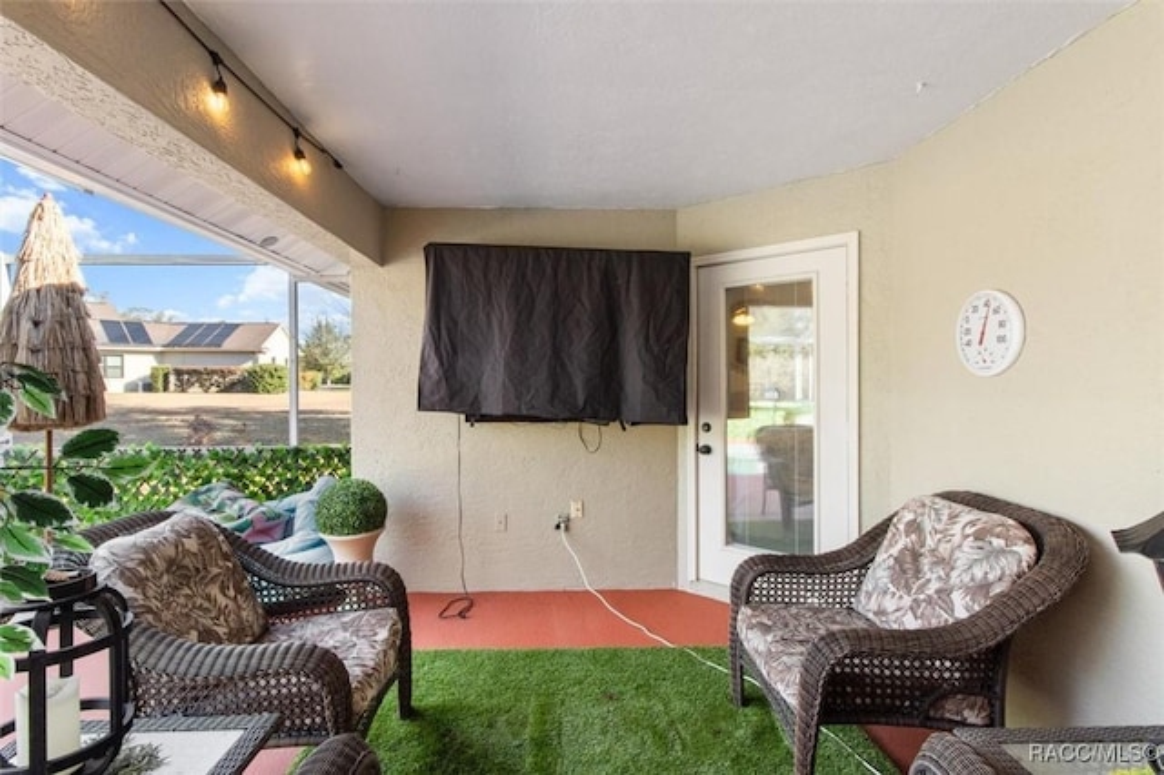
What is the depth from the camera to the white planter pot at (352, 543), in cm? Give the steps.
Opposite edges: (322, 537), (384, 531)
True size across the line of sight: about 35.7 cm
Size in the image = sqrt((384 - 322)^2 + (537 - 531)^2) = 62 px
Focal length: about 540 px
Depth = focal length * true size / size in the image = 540 * 35.7 / 62 = 310.9 cm
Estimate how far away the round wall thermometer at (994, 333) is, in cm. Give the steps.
Opposite edges: (989, 289), (989, 377)
True size across the line of sight: about 34.8 cm
Size in the image = 377 - 289 = 88 px
Depth = focal length * true size / size in the image = 540 * 34.8 / 88 = 213.5 cm
